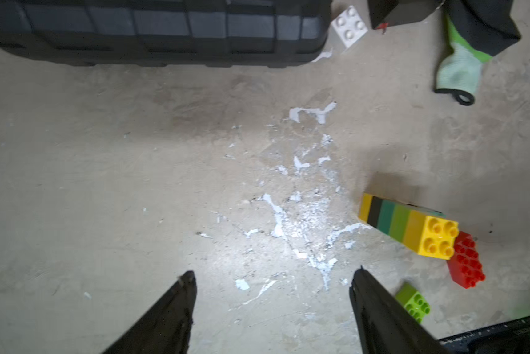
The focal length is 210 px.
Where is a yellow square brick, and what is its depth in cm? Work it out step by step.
Pixel: (432, 232)
Edges: (425, 255), (435, 216)
Apparent span = √((435 - 425)² + (255 - 216)²) = 40 px
Physical span ≈ 3.1 cm
Distance = focal length · physical span / apparent span = 210 · 3.1 / 40 = 16.3 cm
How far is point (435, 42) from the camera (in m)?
0.271
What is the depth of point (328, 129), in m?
0.254
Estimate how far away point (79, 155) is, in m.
0.213
